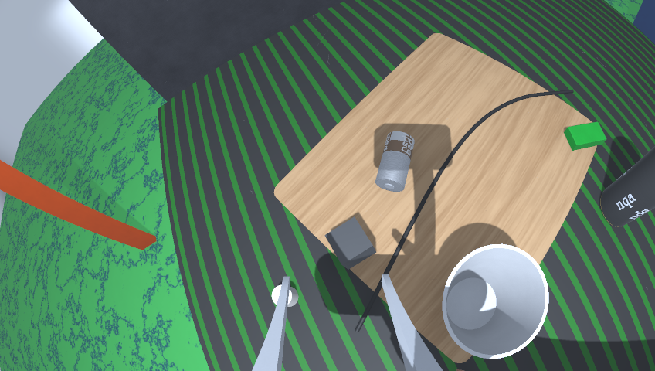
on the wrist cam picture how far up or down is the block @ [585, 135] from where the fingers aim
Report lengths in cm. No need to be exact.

Up 7 cm.

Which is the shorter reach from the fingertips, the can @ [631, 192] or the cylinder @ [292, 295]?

The cylinder.

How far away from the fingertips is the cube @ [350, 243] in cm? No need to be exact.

13 cm.

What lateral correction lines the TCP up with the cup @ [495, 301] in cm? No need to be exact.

Right 17 cm.

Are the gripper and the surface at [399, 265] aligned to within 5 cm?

No.

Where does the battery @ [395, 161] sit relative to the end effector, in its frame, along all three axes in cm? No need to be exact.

Right 7 cm; up 3 cm; forward 16 cm.

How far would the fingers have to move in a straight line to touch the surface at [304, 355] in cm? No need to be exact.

18 cm.

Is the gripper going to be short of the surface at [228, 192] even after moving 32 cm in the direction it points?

No.

